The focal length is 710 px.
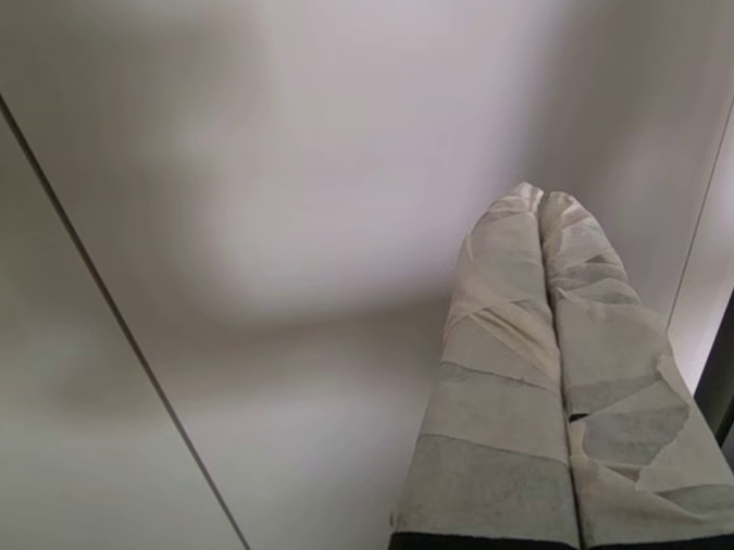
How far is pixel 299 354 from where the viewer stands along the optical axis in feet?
1.752

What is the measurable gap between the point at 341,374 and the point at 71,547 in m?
0.279

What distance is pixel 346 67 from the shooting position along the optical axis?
1.245ft

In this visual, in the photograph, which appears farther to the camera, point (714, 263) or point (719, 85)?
point (714, 263)

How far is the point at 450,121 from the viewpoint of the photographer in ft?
1.371

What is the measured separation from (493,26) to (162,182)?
198mm

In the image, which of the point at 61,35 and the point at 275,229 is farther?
the point at 275,229

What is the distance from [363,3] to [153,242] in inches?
7.19

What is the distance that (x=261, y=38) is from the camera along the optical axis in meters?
0.358

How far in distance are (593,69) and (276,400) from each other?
1.105ft

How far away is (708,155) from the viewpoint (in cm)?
49.2

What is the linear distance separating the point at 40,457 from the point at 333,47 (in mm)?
365

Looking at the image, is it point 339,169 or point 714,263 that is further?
point 714,263

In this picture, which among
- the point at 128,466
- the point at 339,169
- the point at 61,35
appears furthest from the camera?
the point at 128,466

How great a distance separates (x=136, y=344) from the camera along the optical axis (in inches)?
19.10

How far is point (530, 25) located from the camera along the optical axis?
0.385m

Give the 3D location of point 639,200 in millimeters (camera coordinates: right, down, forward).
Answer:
(204, -56, 508)

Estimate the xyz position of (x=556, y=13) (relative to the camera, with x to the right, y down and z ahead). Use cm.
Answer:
(10.5, -14.6, 38.3)

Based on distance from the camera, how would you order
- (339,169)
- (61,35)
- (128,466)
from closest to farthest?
(61,35) → (339,169) → (128,466)

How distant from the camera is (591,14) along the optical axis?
0.388 m

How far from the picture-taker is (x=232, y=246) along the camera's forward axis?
447mm

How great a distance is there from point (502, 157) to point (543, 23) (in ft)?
0.296

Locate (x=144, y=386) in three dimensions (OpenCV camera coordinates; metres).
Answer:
(-0.149, 0.075, 0.515)
